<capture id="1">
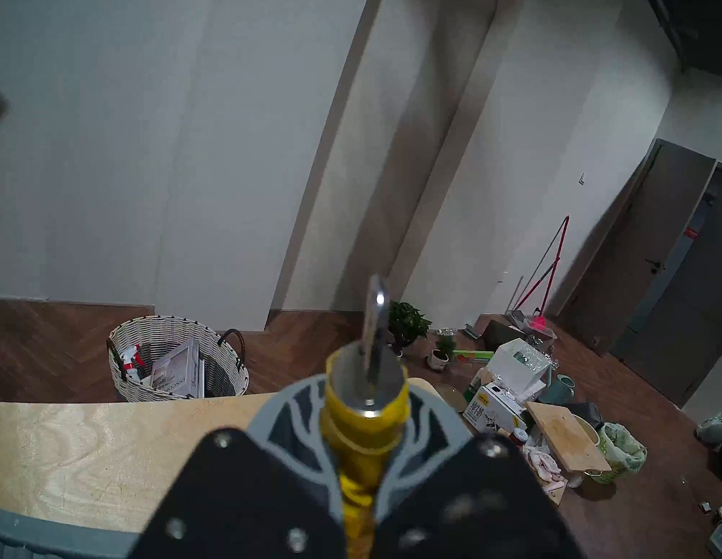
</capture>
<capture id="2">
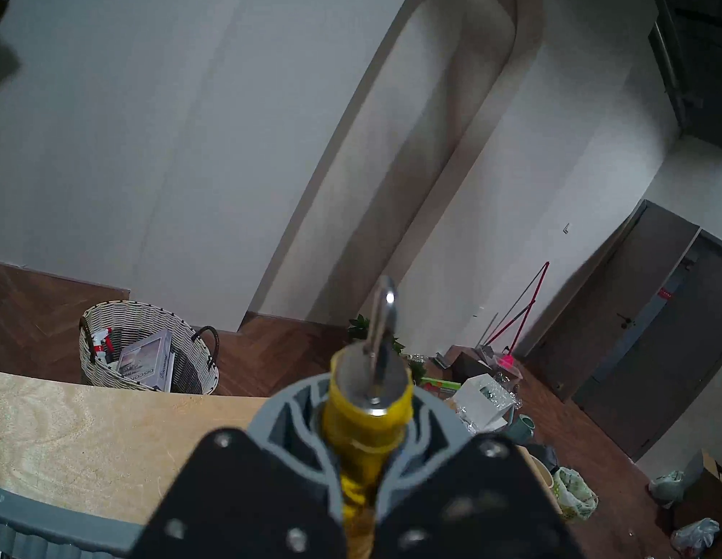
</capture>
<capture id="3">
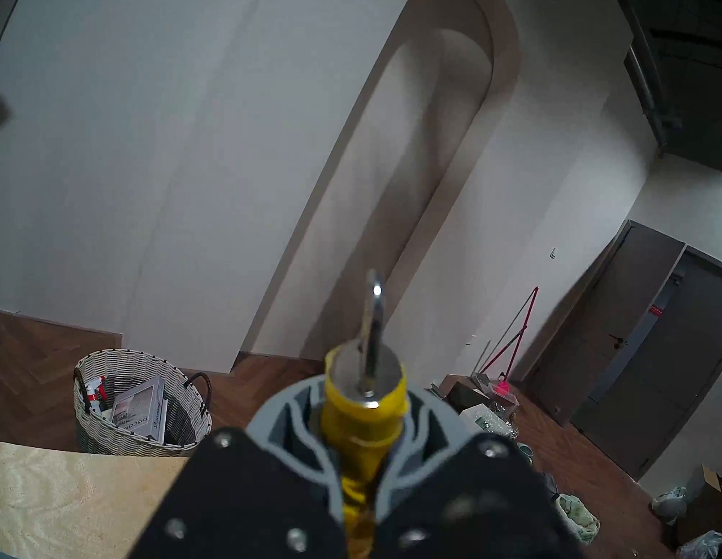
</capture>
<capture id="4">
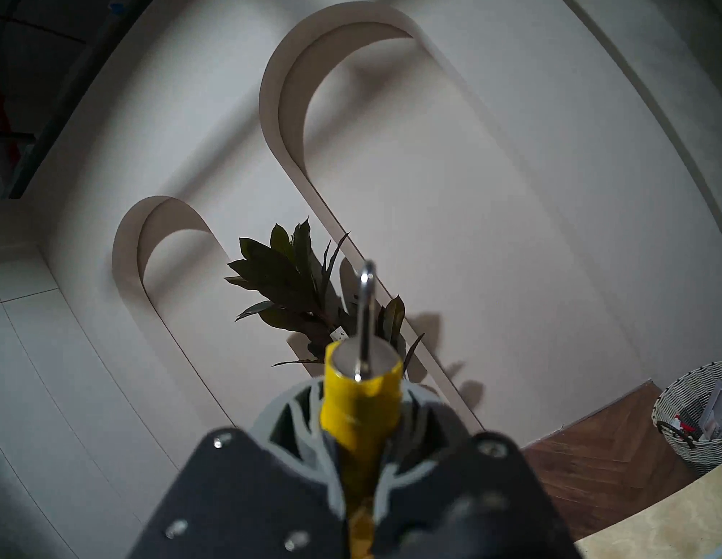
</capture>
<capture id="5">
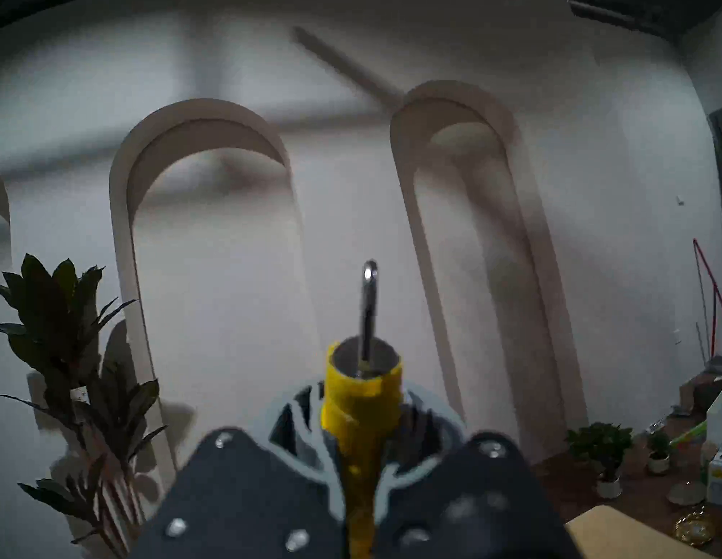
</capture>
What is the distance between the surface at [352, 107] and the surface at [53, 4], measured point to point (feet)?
6.0
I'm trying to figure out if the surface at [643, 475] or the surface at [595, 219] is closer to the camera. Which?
surface at [643, 475]
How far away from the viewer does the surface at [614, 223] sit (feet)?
6.3
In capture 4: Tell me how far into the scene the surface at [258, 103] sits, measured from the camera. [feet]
4.9
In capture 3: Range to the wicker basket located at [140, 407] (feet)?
3.1
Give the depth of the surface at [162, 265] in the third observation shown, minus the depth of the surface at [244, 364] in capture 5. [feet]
-1.0
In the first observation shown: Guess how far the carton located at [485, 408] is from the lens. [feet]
5.2
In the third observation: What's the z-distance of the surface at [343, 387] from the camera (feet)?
0.3
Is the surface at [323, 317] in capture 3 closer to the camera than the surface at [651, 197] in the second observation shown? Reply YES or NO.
YES
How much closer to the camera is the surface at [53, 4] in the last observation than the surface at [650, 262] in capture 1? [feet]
4.8
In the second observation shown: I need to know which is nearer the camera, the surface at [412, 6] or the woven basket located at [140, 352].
woven basket located at [140, 352]
